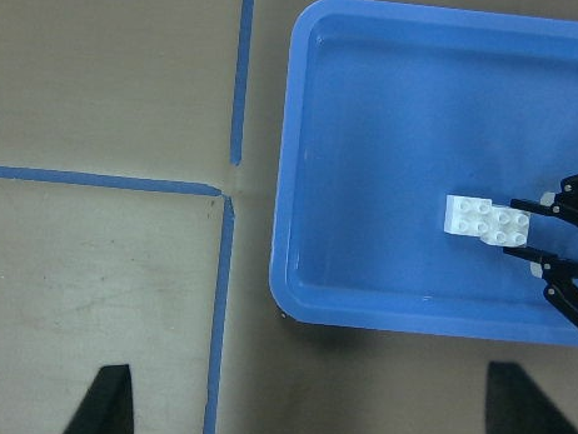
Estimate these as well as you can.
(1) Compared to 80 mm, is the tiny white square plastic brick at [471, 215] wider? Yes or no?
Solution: no
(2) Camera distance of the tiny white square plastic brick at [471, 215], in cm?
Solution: 48.4 cm
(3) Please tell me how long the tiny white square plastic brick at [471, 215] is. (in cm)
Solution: 6.9 cm
